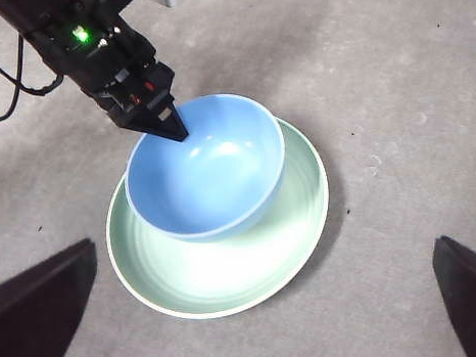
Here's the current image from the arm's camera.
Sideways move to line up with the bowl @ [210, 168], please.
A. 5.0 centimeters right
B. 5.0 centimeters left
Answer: B
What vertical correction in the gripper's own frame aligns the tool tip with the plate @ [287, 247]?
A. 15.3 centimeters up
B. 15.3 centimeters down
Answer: B
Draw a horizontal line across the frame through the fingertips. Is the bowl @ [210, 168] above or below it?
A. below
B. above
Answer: B
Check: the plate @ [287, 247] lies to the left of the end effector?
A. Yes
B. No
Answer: B
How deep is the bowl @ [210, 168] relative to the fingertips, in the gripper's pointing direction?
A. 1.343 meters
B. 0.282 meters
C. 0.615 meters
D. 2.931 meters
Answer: B
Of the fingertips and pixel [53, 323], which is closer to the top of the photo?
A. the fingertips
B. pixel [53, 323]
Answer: A
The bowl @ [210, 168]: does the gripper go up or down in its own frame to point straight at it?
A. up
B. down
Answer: B
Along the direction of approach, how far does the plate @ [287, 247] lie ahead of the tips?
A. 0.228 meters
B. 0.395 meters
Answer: A
